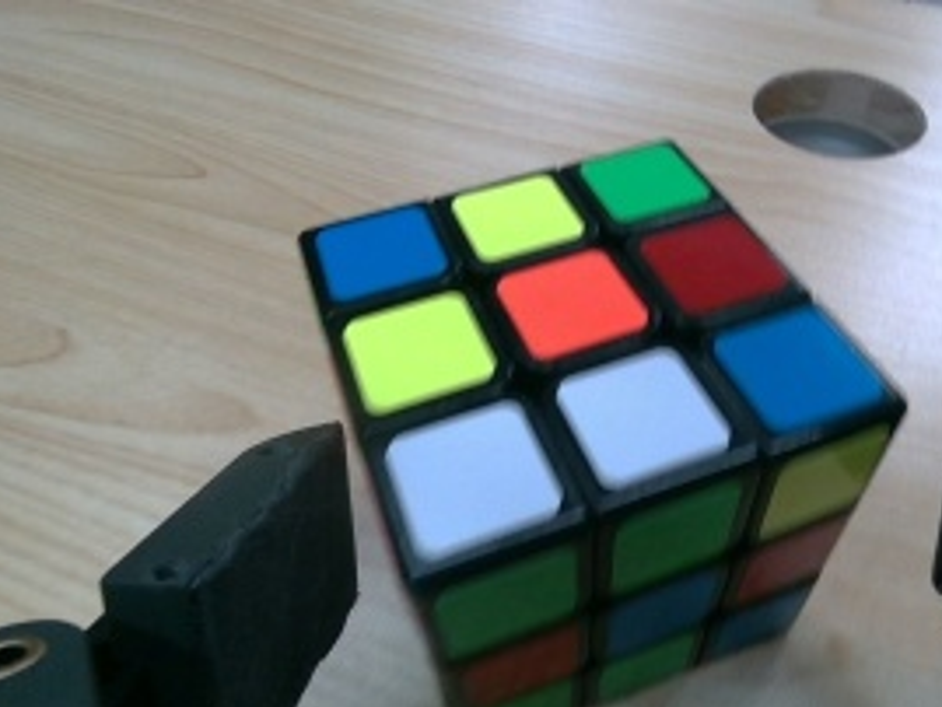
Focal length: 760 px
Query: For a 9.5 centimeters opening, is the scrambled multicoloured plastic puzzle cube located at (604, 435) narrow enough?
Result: Yes
